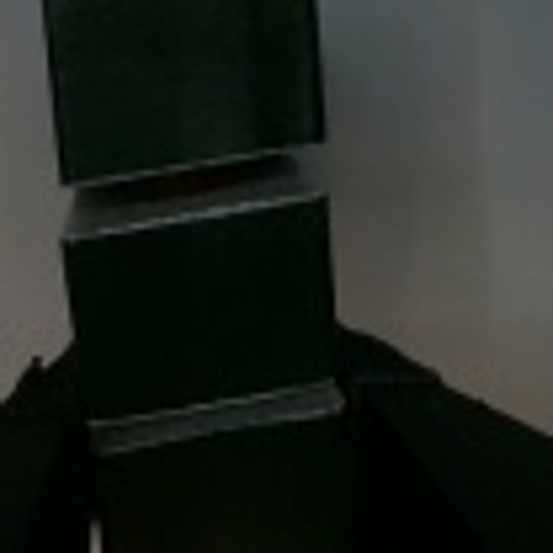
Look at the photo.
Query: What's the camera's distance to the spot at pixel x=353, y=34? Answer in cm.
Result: 18.1cm.
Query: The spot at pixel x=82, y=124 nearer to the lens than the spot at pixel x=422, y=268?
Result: Yes.
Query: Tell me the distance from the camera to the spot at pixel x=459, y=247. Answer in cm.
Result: 18.7cm.
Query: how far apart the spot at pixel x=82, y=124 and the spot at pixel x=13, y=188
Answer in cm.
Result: 10.3cm.
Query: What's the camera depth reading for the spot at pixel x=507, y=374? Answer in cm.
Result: 19.0cm.
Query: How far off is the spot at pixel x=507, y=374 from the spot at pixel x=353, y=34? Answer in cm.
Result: 6.5cm.
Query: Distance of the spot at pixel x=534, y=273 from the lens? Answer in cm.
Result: 18.7cm.
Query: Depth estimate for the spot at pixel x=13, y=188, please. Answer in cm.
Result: 18.9cm.
